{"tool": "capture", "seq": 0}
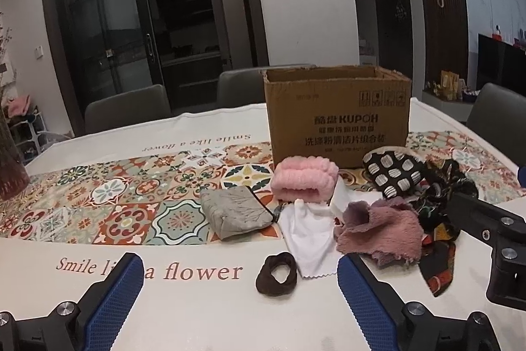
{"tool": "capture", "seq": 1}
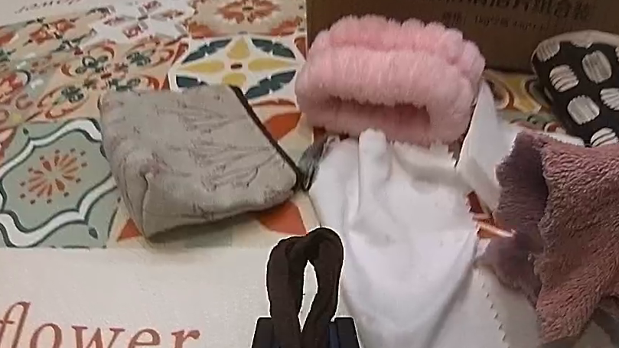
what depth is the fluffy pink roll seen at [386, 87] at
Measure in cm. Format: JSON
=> {"estimate_cm": 21}
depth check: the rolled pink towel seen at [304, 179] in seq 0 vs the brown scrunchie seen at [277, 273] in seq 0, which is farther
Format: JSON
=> {"estimate": "rolled pink towel"}
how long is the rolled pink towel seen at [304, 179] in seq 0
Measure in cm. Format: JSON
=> {"estimate_cm": 9}
